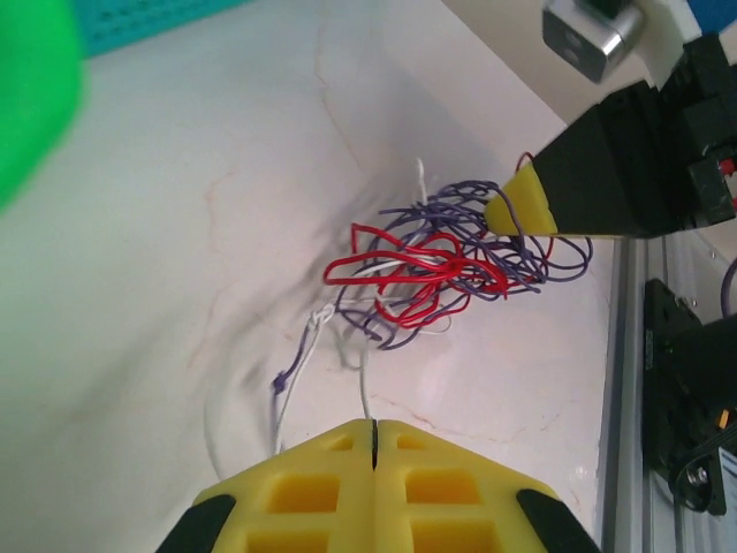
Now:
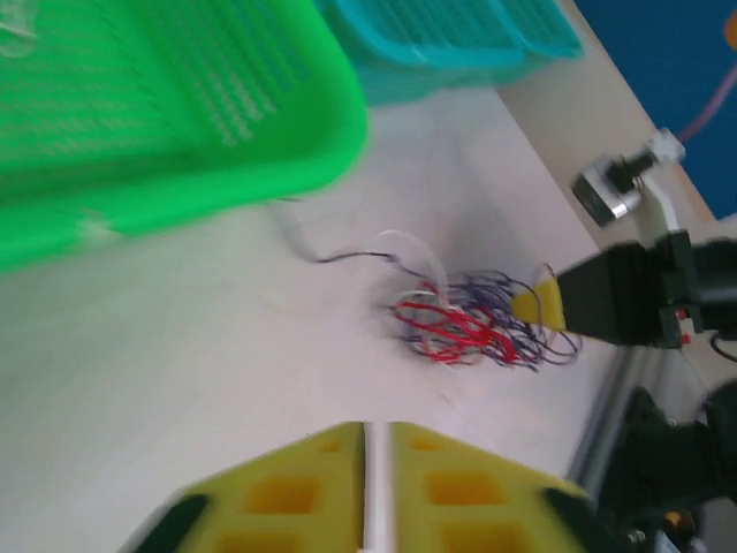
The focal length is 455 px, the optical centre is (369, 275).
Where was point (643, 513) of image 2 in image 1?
[695, 438]
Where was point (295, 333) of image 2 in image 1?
[143, 440]
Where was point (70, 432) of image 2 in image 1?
out of view
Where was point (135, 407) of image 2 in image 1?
out of view
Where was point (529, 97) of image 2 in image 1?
out of view
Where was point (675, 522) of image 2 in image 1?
[724, 424]
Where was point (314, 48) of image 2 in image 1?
out of view
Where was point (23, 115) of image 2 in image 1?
out of view
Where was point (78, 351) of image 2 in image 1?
out of view
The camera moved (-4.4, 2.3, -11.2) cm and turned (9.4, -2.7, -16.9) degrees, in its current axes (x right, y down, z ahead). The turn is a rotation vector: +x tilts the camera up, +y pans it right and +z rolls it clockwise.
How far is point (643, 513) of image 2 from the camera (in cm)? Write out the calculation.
Match in image 1: (695, 438)
Lens distortion: small
Corrected for the turn = (695, 438) rotated by (-9.4, 2.7, 16.9) degrees = (680, 642)
Parallax in y = 642 - 513 = 129 px
Pixels from centre = 642 - 275 = 367 px
Depth = (focal length · move down - pixels from centre · move ahead) / parallax = (455 · 2.3 - 367 · (-11.2)) / 129 = (1046.5 - (-4110.4)) / 129 = 5156.9 / 129 = 40.0 cm
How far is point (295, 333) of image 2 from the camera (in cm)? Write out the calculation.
Match in image 1: (143, 440)
Lens distortion: small
Corrected for the turn = (143, 440) rotated by (-9.4, 2.7, 16.9) degrees = (105, 449)
Parallax in x = 105 - 295 = -190 px
Pixels from centre = 105 - 369 = -264 px
Depth = (focal length · move right - pixels from centre · move ahead) / parallax = (455 · (-4.4) - (-264) · (-11.2)) / (-190) = (-2002 - 2956.8) / (-190) = -4958.8 / (-190) = 26.1 cm
